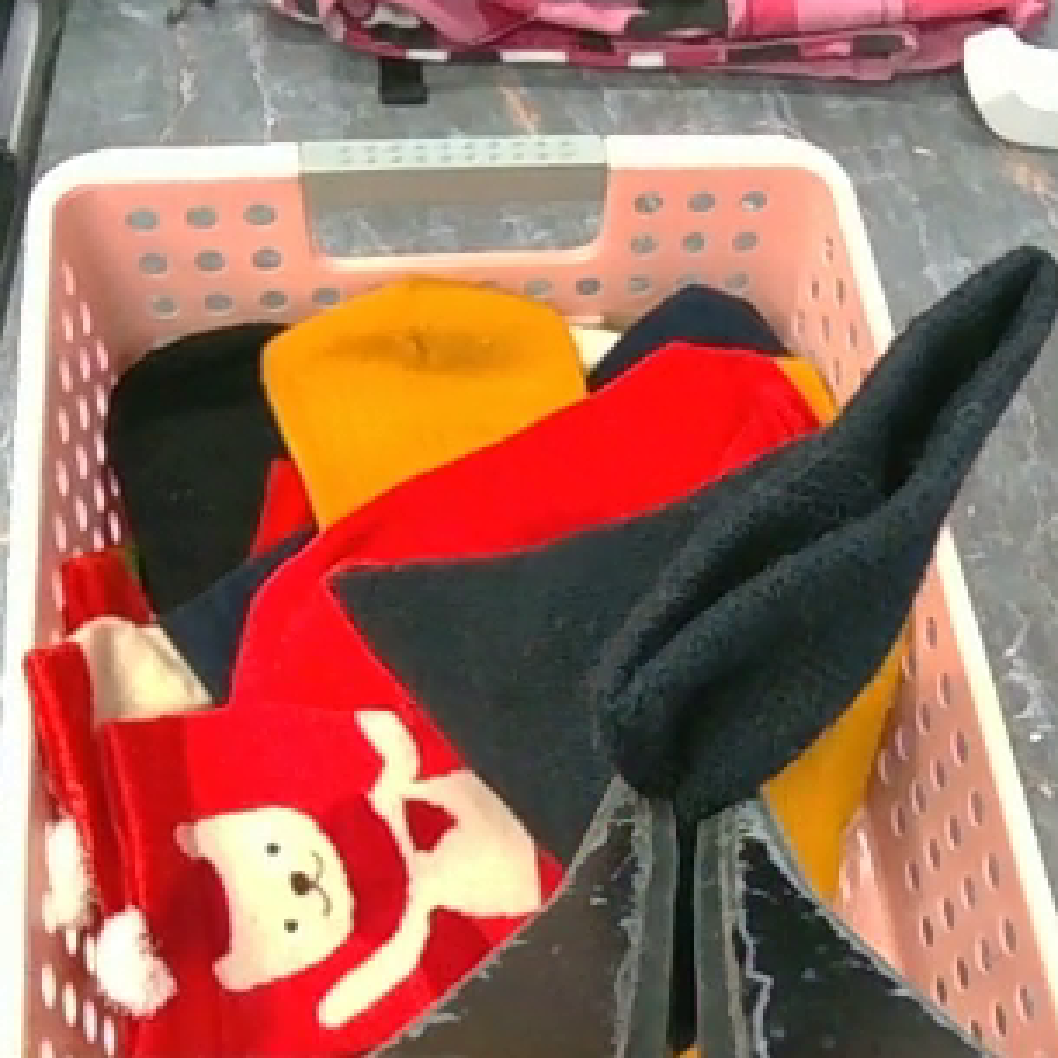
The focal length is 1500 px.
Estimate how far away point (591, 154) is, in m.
0.398
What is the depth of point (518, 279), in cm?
42.4
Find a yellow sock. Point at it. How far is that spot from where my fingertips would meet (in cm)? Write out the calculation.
Where the fingertips would meet: pixel (691, 802), depth ≈ 15.0 cm
Yellow sock: pixel (435, 365), depth ≈ 40.7 cm
Forward = object depth - fingertip depth = 40.7 - 15.0 = 25.7 cm
Right of the fingertips ≈ -7.2 cm
Down from the fingertips ≈ -8.9 cm
Total distance = √(forward² + right² + down²) = √(25.7² + (-7.2)² + (-8.9)²) = 28.1 cm
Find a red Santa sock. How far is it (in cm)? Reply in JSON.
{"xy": [341, 872], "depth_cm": 32.7}
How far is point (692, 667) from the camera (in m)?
0.123
